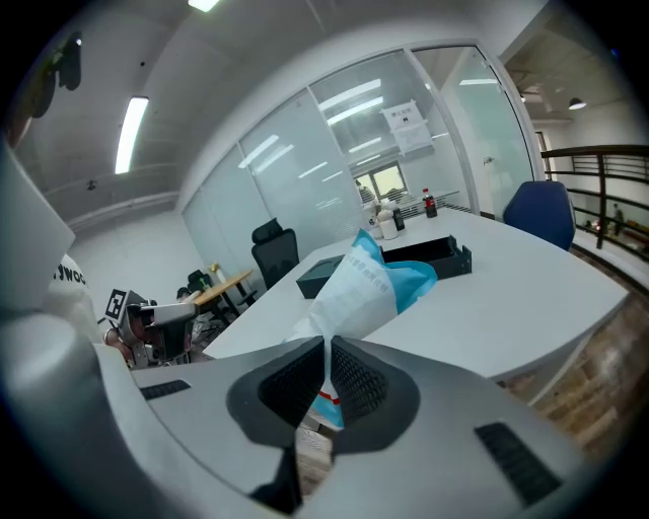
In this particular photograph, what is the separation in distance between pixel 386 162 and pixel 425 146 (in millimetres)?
400

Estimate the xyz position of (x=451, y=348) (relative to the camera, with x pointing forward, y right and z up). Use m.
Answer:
(0.156, 0.164, -0.116)

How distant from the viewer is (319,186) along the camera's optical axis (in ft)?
4.958

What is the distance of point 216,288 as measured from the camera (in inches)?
66.42

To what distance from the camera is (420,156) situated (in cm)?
111.6

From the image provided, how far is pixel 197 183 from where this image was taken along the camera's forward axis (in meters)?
1.967

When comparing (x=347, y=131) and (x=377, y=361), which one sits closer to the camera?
(x=377, y=361)

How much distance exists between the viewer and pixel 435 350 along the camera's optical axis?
0.547ft

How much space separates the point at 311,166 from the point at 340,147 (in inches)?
13.80

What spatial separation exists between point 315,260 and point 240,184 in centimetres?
172.0

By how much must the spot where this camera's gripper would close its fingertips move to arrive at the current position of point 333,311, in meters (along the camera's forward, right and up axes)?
(0.002, 0.010, 0.016)

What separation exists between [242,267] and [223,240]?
560mm

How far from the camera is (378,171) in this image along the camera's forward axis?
1.291 meters

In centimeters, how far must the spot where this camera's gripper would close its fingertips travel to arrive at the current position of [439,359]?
17.3

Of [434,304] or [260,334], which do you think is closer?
[434,304]

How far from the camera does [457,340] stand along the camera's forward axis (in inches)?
6.30

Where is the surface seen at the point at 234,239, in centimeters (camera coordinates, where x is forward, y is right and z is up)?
(215.5, -146.5, 33.9)

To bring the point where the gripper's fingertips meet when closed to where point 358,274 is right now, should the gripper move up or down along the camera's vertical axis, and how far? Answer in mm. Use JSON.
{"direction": "up", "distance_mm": 44}

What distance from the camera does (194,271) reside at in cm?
258.6

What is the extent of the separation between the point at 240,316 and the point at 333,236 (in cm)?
131.5

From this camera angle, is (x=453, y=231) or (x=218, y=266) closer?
(x=453, y=231)

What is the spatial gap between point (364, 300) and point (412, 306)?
0.699 ft

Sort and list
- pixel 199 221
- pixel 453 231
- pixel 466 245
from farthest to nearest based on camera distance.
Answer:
pixel 199 221
pixel 453 231
pixel 466 245

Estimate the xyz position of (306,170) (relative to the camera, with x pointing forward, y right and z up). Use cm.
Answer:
(148.3, -23.6, 96.7)

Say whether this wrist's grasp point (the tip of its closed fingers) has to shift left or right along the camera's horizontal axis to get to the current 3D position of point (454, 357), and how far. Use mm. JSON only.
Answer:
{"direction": "right", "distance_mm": 167}

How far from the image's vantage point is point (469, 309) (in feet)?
0.622

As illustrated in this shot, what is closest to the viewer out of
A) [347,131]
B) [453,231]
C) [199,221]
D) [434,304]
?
[434,304]
